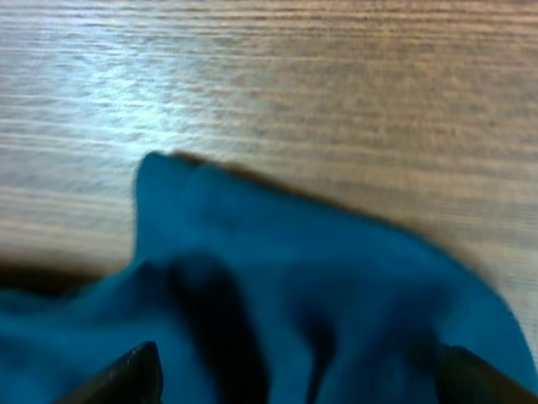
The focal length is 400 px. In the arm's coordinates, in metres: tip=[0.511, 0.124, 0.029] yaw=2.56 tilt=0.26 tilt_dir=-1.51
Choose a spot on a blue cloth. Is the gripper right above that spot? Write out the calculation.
Blue cloth: at (296, 303)
Spot straight below the gripper: (323, 307)
Error right in the picture ~ -0.009 m
Error up in the picture ~ 0.000 m
Picture right, in the arm's axes = (cos(yaw), sin(yaw)) = (cos(2.56), sin(2.56)) = (-0.836, 0.549)
Picture up, in the arm's axes = (-sin(yaw), cos(yaw)) = (-0.549, -0.836)
Move = error right * picture right + error up * picture up = -0.009 * (-0.836, 0.549) + 0.000 * (-0.549, -0.836) = (0.008, -0.005) m
Goal = tip + move = (0.511, 0.124) + (0.008, -0.005) = (0.519, 0.119) m
Distance to move = sqrt(0.008**2 + (-0.005)**2) = 0.009 m
Lined up (within 0.02 m)? 0.009 < 0.02, so yes
